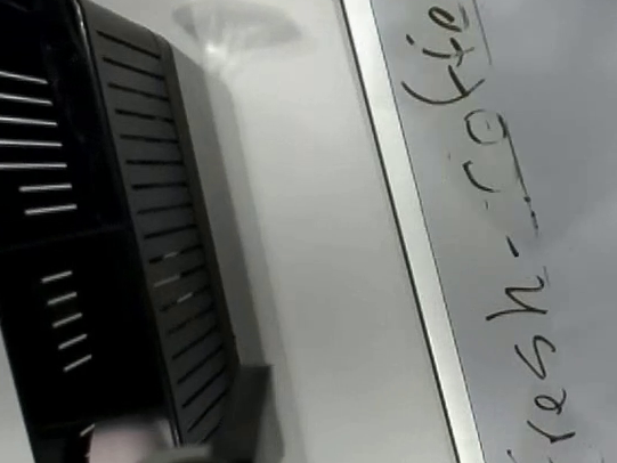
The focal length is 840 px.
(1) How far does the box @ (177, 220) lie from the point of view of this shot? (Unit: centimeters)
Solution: 37.4 cm.
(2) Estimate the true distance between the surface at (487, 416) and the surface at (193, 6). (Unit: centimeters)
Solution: 24.5 cm.
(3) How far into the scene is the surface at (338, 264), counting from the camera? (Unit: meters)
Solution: 0.412 m.
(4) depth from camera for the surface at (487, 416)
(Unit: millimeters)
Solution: 398 mm.
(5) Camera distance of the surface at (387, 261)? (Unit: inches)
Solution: 16.0 in.
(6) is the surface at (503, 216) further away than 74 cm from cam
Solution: No.
